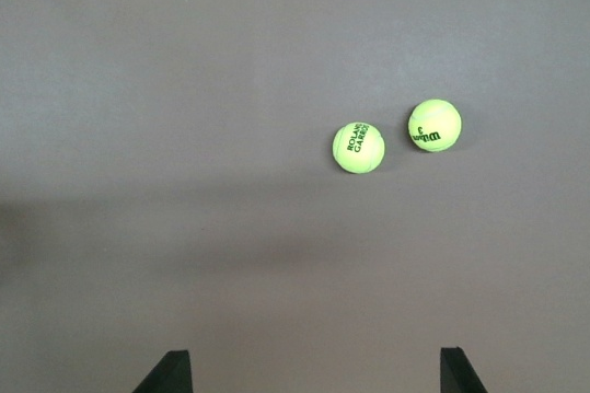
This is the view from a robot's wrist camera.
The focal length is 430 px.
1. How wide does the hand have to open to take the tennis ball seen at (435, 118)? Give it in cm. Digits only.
6.6
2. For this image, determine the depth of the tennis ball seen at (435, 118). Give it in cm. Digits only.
53.2
